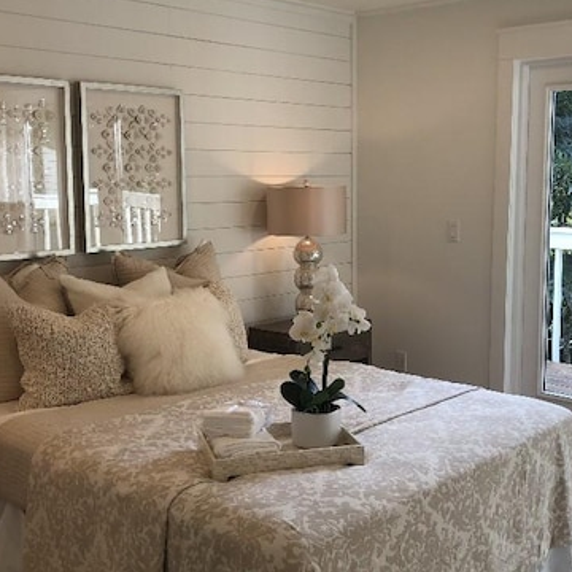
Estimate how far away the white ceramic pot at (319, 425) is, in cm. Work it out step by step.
Edges: (290, 428), (341, 428)
Actual size ~ 15.0 cm
Apparent size = 341 - 290 = 51 px
Focal length ~ 850 px
Distance = focal length * actual size / apparent size = 850 * 15.0 / 51 = 250.0 cm
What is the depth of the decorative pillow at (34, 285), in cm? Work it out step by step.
Edges: (10, 274), (66, 273)
Actual size ~ 22.6 cm
Apparent size = sqrt((66 - 10)**2 + (274 - 273)**2) = 56 px
Distance = focal length * actual size / apparent size = 850 * 22.6 / 56 = 343.0 cm
